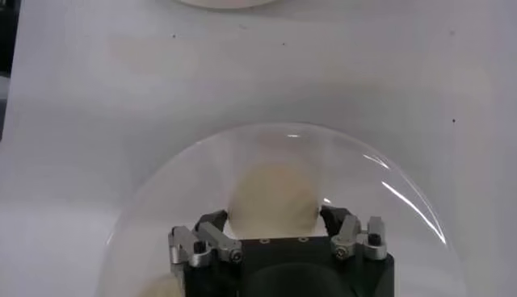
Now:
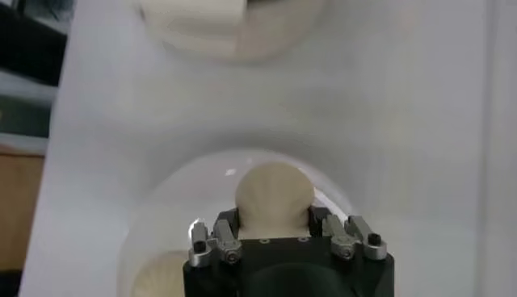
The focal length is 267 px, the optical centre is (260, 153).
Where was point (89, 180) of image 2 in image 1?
[59, 180]
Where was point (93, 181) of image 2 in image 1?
[64, 181]
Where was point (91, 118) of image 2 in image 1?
[59, 97]
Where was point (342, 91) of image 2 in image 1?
[394, 41]
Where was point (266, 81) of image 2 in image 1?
[289, 33]
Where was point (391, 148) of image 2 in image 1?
[468, 114]
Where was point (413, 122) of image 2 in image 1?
[496, 76]
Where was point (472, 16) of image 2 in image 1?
out of view
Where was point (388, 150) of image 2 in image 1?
[463, 117]
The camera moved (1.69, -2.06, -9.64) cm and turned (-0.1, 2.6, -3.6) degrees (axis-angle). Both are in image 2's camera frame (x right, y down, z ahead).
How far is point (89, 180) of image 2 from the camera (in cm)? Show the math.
Same point in image 1: (59, 180)
Lens distortion: small
Without the rotation = (59, 180) rotated by (0.1, -2.6, 3.6) degrees = (38, 167)
Shift in x = 38 - 89 = -51 px
Pixels from centre = 38 - 260 = -222 px
Depth = (focal length * move right - pixels from centre * move ahead) / shift = (267 * 1.69 - (-222) * (-9.64)) / (-51) = (451.23 - 2140.08) / (-51) = -1688.85 / (-51) = 33.1 cm
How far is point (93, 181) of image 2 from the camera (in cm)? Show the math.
Same point in image 1: (64, 181)
Lens distortion: small
Without the rotation = (64, 181) rotated by (0.1, -2.6, 3.6) degrees = (43, 168)
Shift in x = 43 - 93 = -50 px
Pixels from centre = 43 - 260 = -217 px
Depth = (focal length * move right - pixels from centre * move ahead) / shift = (267 * 1.69 - (-217) * (-9.64)) / (-50) = (451.23 - 2091.88) / (-50) = -1640.65 / (-50) = 32.8 cm
